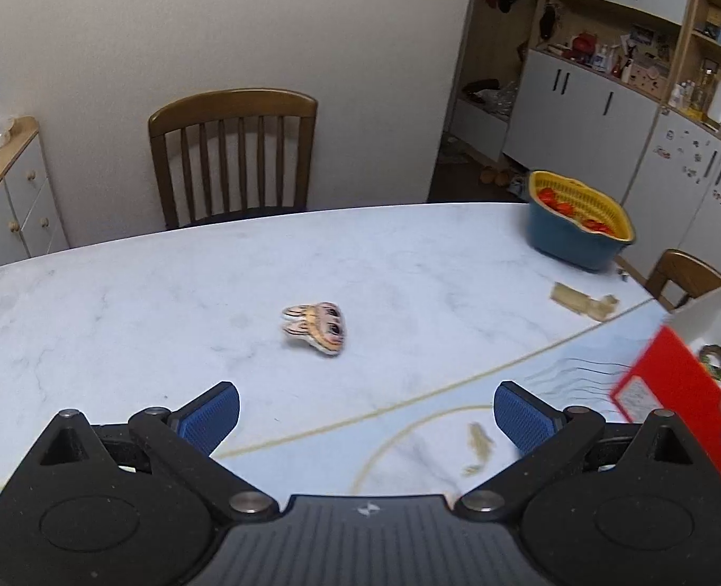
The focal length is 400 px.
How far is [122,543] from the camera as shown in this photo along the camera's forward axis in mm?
43

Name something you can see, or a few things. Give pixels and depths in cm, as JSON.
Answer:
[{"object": "beige scrap", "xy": [581, 303], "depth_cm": 44.6}, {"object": "wooden chair", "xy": [242, 104], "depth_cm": 92.6}, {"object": "marble table", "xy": [107, 319], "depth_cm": 34.7}, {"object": "box", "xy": [690, 404], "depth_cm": 25.3}, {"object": "small bunny-faced toy", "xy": [316, 330], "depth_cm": 34.5}]

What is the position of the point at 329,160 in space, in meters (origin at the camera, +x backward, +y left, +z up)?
(-1.236, 0.101, 0.430)

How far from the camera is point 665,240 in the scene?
161.3cm

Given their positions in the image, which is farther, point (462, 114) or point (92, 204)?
point (462, 114)

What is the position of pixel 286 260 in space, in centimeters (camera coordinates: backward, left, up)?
(-45.2, 8.6, 3.8)

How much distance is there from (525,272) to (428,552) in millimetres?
501

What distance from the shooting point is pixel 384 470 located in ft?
0.919

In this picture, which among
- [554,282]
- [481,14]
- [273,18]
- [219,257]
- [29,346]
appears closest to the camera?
[29,346]

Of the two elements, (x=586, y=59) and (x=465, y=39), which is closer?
(x=586, y=59)

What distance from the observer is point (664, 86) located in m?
1.462

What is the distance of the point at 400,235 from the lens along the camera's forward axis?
20.40 inches

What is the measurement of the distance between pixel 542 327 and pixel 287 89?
961 millimetres

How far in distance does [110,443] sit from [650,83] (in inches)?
100.22

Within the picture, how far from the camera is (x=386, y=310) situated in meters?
0.412

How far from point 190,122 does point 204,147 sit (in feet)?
0.325

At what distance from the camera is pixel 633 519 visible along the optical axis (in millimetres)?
44

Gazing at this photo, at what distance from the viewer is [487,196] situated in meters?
2.423
